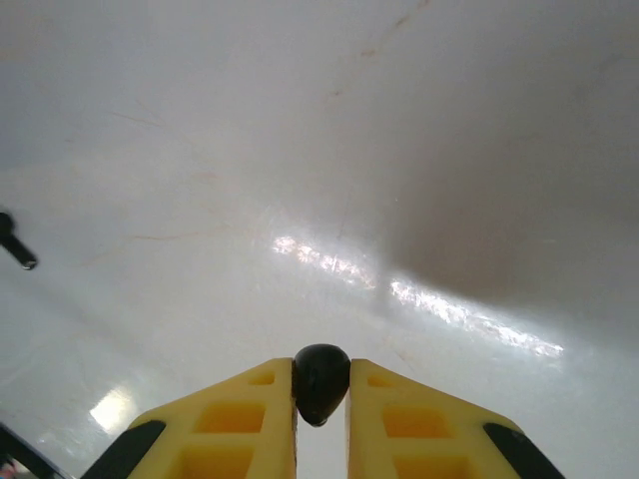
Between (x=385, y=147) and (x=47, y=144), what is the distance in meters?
0.144

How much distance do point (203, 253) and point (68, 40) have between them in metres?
0.087

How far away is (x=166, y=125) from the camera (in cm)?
12.8

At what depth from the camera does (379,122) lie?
9.7 centimetres

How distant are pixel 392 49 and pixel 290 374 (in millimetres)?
76

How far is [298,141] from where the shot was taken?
0.109 m

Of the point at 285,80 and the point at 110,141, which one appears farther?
the point at 110,141

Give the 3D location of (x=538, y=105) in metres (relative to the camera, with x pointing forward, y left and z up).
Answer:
(0.081, -0.047, 0.028)

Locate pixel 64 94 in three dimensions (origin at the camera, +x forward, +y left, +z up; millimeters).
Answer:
(145, 94, 54)

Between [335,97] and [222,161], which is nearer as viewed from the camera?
[335,97]

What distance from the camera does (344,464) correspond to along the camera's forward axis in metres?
0.152

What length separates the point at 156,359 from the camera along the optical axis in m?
0.185

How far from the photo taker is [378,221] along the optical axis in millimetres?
107

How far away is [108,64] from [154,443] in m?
0.123

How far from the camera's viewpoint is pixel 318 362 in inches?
3.24

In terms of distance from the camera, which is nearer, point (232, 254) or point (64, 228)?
point (232, 254)

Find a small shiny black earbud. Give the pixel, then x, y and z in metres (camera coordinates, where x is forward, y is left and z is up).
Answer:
[319,386], at (0.080, -0.001, -0.031)

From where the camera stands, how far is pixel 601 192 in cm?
8.2
